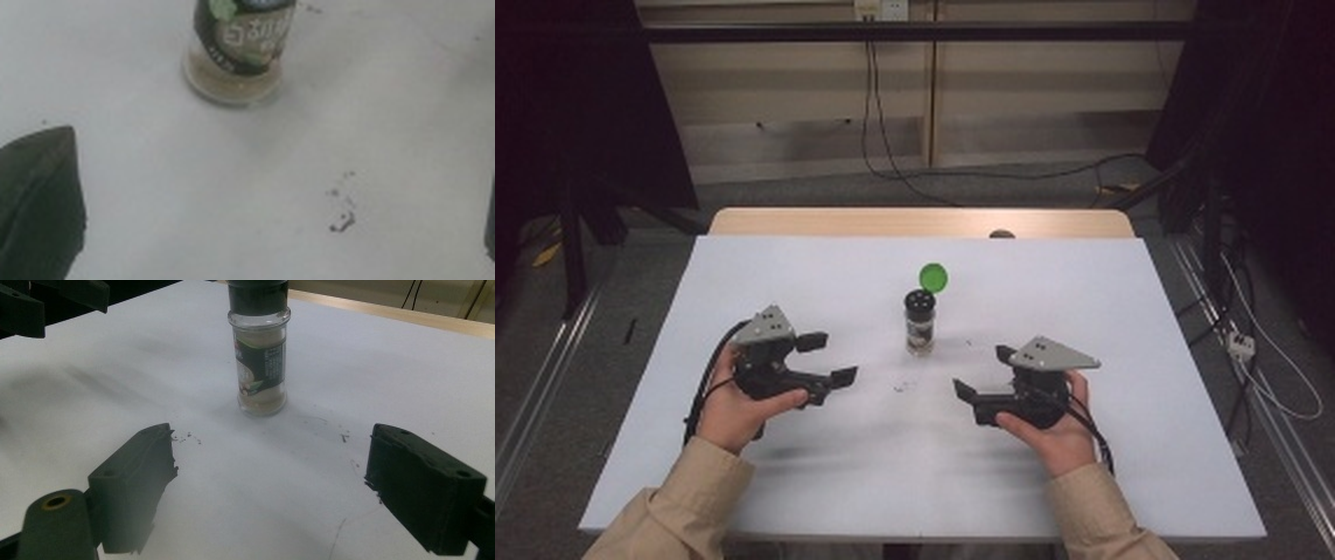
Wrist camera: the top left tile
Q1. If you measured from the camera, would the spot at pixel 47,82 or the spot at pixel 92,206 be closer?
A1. The spot at pixel 92,206

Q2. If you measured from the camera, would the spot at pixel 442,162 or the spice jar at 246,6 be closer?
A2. The spice jar at 246,6

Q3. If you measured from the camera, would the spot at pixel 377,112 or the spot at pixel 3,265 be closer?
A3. The spot at pixel 3,265

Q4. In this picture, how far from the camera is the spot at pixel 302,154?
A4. Approx. 22.7 cm

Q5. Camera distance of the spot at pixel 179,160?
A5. Approx. 21.4 cm

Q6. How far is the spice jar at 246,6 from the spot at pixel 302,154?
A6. Approx. 6.1 cm

